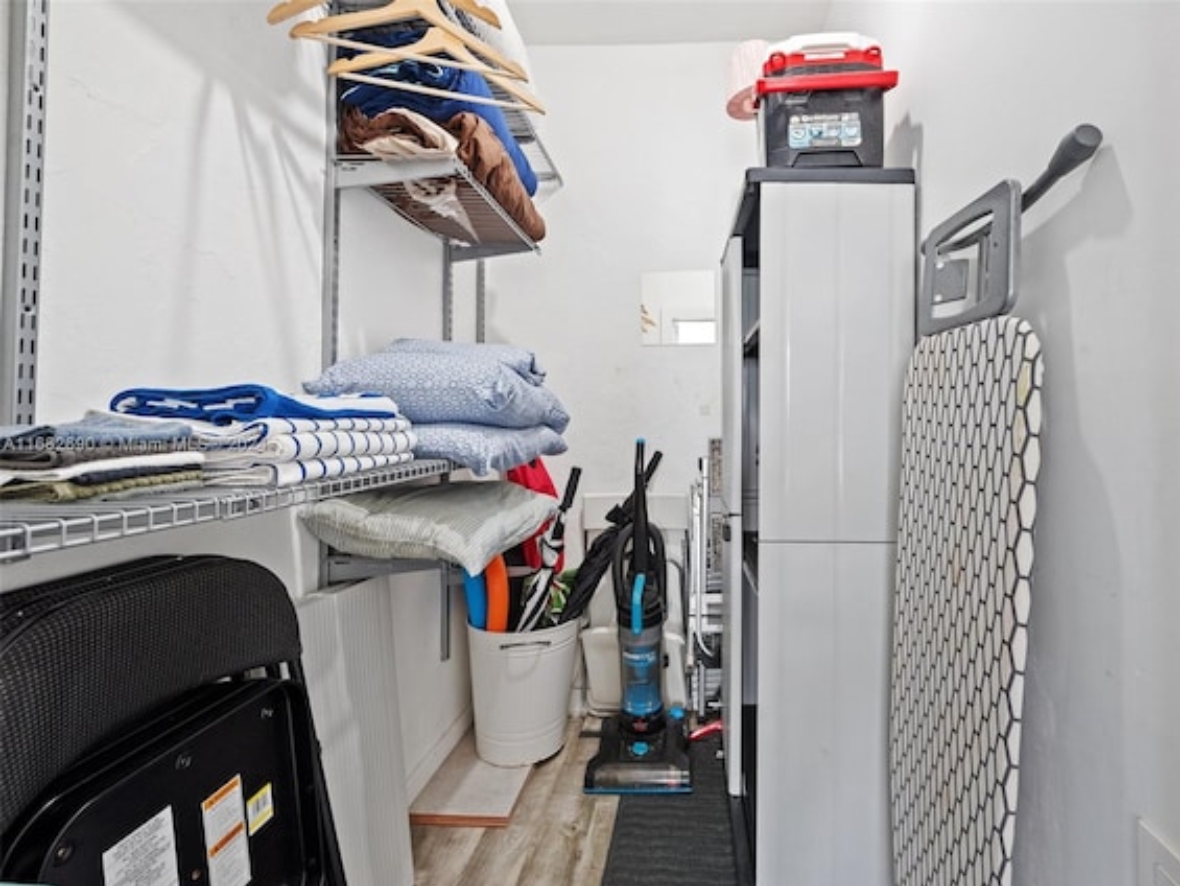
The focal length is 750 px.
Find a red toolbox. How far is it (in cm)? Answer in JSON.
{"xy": [823, 101], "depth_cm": 155.8}
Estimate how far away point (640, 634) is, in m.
2.20
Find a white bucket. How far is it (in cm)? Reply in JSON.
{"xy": [521, 692], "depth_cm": 213.4}
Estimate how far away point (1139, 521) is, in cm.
93.5
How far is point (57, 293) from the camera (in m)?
1.02
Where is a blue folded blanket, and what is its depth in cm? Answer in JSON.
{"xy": [247, 404], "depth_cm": 101.8}
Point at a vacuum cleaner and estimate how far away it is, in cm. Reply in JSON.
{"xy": [640, 644], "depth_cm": 220.3}
